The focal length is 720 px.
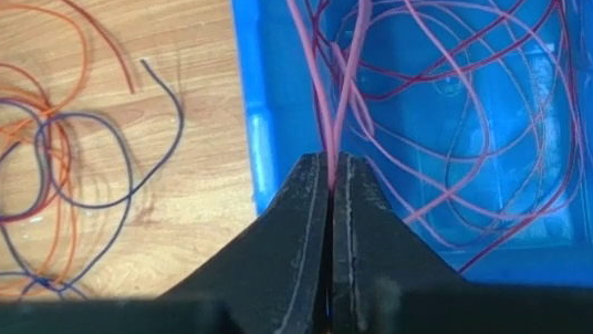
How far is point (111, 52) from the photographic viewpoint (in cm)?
43.1

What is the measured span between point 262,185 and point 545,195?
0.535 ft

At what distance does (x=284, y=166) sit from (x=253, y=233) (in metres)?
0.199

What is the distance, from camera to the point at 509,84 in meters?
0.367

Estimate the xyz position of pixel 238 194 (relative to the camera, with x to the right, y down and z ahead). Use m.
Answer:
(-0.033, 0.015, 0.422)

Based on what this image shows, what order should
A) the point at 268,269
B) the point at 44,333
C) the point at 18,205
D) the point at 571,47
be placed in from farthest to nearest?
the point at 18,205 → the point at 571,47 → the point at 268,269 → the point at 44,333

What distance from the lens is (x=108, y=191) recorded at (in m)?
0.445

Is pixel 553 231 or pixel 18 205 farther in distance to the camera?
pixel 18 205

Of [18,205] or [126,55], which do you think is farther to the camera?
[18,205]

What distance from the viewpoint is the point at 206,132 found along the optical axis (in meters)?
0.421

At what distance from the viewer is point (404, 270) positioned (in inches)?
3.48

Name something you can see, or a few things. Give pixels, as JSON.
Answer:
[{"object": "red cable", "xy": [445, 60]}]

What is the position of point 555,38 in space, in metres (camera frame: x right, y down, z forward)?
(0.134, -0.066, 0.356)

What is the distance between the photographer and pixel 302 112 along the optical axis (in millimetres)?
331

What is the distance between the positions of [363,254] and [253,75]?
0.666ft

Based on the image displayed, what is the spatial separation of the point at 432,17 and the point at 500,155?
8.2cm

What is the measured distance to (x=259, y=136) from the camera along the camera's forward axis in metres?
0.292

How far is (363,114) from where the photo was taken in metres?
0.376
